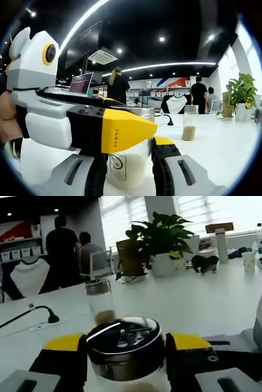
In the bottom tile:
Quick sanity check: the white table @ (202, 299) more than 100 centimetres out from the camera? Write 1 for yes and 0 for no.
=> 0
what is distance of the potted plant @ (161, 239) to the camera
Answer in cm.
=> Approximately 85.4 centimetres
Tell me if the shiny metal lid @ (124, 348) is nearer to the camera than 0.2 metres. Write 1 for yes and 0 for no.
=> 1
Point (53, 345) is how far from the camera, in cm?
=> Approximately 9.4 centimetres
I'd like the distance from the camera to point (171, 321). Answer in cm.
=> Approximately 38.2 centimetres
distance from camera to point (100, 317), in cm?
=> Approximately 35.6 centimetres
